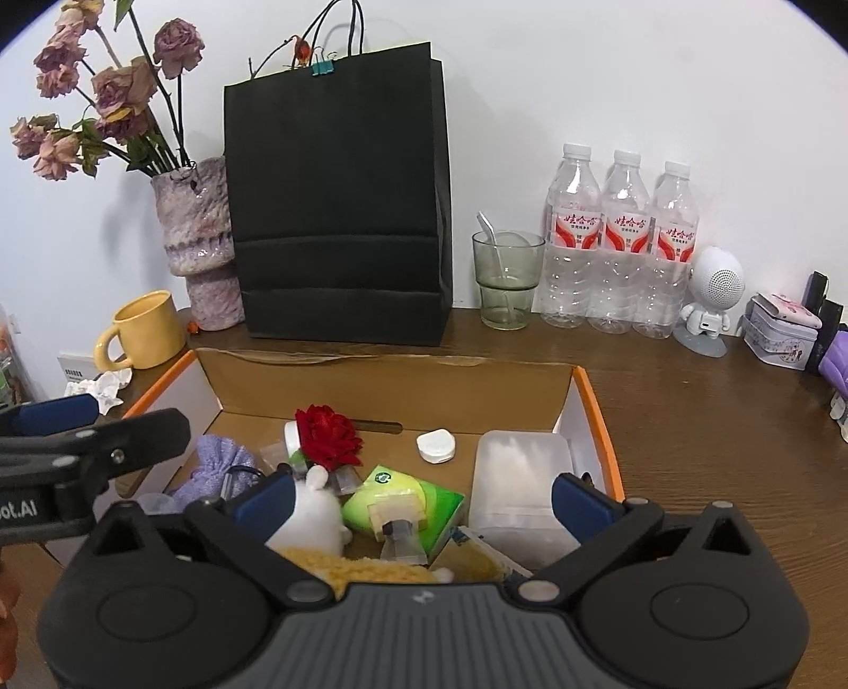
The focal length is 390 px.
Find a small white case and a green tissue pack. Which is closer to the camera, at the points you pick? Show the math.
Small white case: at (436, 447), depth: about 29.3 cm
Green tissue pack: at (440, 506), depth: about 23.8 cm
Depths: 23.8 < 29.3
Closer: green tissue pack
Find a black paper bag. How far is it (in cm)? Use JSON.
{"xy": [339, 212], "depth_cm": 38.5}
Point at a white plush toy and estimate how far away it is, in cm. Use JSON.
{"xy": [313, 514], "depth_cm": 20.5}
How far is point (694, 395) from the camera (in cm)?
35.4
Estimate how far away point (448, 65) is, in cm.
36.1
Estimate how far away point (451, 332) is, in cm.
48.1
